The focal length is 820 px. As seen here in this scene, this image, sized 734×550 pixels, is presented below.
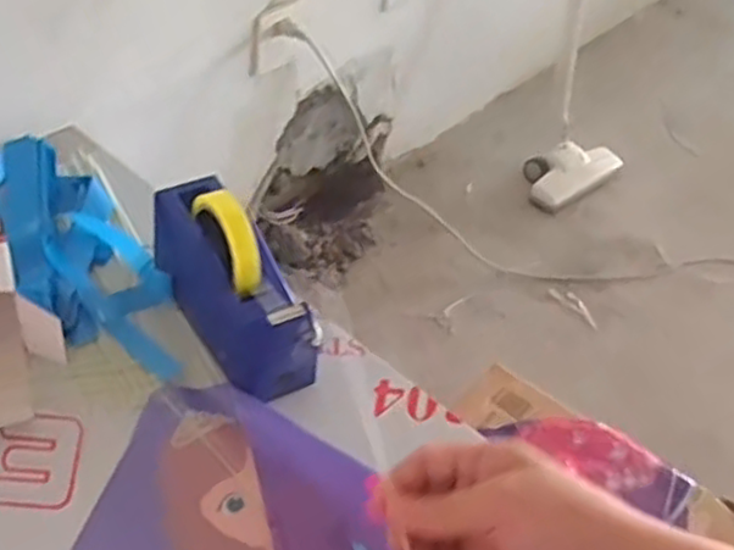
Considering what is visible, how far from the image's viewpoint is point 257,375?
2.298ft

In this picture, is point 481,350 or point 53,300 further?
point 481,350

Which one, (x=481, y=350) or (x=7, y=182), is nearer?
(x=7, y=182)

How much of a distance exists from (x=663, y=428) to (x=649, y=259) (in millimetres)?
348

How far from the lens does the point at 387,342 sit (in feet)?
4.62

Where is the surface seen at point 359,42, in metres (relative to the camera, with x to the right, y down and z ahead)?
(-0.020, -0.375, 1.421)

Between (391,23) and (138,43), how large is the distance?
0.54 m

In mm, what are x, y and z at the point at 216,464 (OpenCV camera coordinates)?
(-121, 153, 643)

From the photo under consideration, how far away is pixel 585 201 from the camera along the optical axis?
172.5cm

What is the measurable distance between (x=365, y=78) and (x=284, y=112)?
195 mm

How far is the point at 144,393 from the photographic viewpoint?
2.227 feet

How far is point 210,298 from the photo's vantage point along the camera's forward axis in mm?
718

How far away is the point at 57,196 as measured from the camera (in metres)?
0.83

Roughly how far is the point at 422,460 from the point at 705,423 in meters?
1.09

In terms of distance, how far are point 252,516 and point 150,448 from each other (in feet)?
0.34

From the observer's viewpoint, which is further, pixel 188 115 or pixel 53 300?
pixel 188 115

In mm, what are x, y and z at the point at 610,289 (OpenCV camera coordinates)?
(431, 34, 1573)

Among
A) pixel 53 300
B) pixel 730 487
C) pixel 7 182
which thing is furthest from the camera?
pixel 730 487

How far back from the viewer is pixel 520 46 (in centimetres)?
165.5

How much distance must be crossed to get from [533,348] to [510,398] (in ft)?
1.00

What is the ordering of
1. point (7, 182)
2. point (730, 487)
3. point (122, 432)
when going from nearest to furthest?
point (122, 432)
point (7, 182)
point (730, 487)

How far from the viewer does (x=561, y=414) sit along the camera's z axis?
1178mm

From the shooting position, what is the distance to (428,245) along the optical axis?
156.8 centimetres
